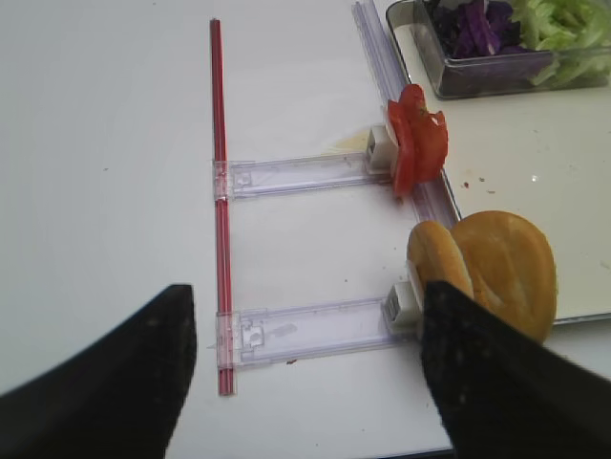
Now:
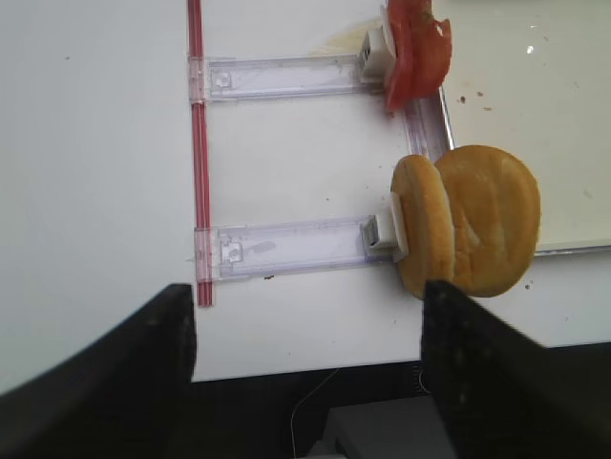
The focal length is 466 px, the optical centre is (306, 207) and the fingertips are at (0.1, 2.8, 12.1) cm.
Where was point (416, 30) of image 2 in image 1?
[415, 124]
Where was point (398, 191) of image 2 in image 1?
[413, 259]
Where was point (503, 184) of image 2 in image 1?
[513, 240]
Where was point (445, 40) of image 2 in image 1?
[441, 127]
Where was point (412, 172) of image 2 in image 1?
[424, 235]
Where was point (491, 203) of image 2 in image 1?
[505, 261]
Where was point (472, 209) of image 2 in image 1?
[488, 272]
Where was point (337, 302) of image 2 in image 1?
[363, 386]
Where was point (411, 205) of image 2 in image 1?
[427, 267]
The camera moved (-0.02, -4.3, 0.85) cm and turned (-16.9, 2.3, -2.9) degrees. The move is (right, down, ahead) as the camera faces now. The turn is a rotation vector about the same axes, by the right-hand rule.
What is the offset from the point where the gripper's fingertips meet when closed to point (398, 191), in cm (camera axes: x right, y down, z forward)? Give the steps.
Same point in image 1: (413, 259)
Lens distortion: small
With the camera's turn undone = (413, 259) rotated by (16.9, -2.3, 2.9) degrees = (395, 125)
Shift in y = 125 - 191 = -66 px
Pixels from centre = 125 - 207 = -82 px
Depth = (focal length × move down - pixels from centre × move ahead) / shift = (466 × (-4.3) - (-82) × 0.85) / (-66) = (-2003.8 - (-69.7)) / (-66) = -1934.1 / (-66) = 29.3 cm
Right of the camera = (x - centre x) × depth / focal length = (398 - 306) × 29.3 / 466 = 5.8 cm
Down from the camera = (y - centre y) × depth / focal length = (191 - 207) × 29.3 / 466 = -1.0 cm
Offset = (right, down, depth) - fingertips = (5.8, -1.0, 29.3) - (0.1, 2.8, 12.1) = (5.7, -3.8, 17.2) cm
Is that point where the fingertips would close? no
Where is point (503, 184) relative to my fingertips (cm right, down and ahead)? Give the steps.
Same point in image 1: (513, 240)
Lens distortion: small
With the camera's turn undone = (513, 240) rotated by (16.9, -2.3, 2.9) degrees = (496, 112)
Shift in y = 112 - 184 = -72 px
Pixels from centre = 112 - 207 = -95 px
Depth = (focal length × move down - pixels from centre × move ahead) / shift = (466 × (-4.3) - (-95) × 0.85) / (-72) = (-2003.8 - (-80.75)) / (-72) = -1923.05 / (-72) = 26.7 cm
Right of the camera = (x - centre x) × depth / focal length = (503 - 306) × 26.7 / 466 = 11.3 cm
Down from the camera = (y - centre y) × depth / focal length = (184 - 207) × 26.7 / 466 = -1.3 cm
Offset = (right, down, depth) - fingertips = (11.3, -1.3, 26.7) - (0.1, 2.8, 12.1) = (11.2, -4.1, 14.6) cm
Is that point where the fingertips would close? no
